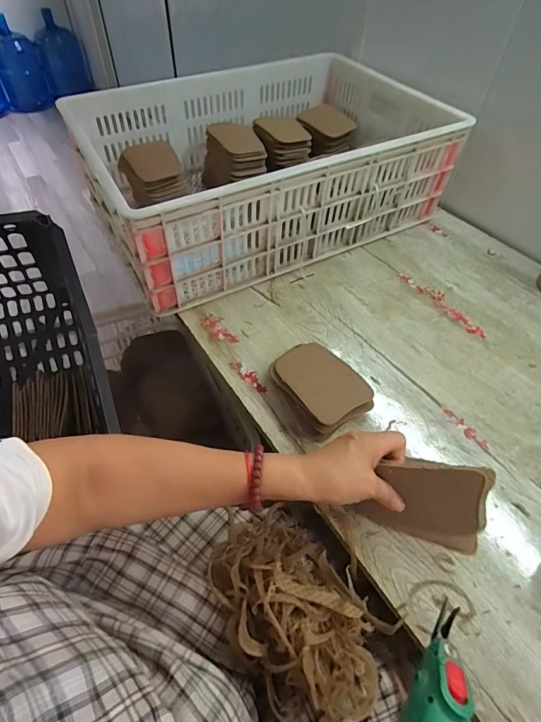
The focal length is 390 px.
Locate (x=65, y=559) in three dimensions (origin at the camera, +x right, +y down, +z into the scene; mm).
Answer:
(-202, 194, 385)

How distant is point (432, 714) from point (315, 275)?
568mm

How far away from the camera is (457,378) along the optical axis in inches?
22.32

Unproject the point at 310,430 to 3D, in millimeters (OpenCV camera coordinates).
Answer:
(48, 83, 485)

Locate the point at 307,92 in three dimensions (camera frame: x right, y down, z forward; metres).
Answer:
(0.088, -0.643, 0.912)

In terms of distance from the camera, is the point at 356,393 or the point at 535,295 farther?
the point at 535,295

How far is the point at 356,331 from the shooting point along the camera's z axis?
0.61 m

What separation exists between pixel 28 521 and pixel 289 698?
0.28 m

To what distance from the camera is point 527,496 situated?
0.47 m

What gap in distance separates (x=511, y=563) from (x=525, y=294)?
451 mm

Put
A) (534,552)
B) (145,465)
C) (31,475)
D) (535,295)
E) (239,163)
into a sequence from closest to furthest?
(31,475) → (145,465) → (534,552) → (535,295) → (239,163)

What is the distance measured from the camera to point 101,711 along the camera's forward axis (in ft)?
0.64

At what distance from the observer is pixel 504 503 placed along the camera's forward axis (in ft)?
1.51

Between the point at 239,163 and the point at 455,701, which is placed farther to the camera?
the point at 239,163

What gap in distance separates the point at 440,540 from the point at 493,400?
21.9 cm

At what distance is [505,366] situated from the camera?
0.58m

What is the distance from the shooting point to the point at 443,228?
799 mm

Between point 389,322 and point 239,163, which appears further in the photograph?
point 239,163

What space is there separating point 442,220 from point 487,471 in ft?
2.03

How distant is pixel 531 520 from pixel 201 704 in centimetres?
37.8

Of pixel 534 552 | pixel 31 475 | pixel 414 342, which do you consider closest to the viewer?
pixel 31 475

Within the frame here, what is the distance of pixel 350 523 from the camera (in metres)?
0.43

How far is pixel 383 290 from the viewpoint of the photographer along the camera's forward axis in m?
0.68
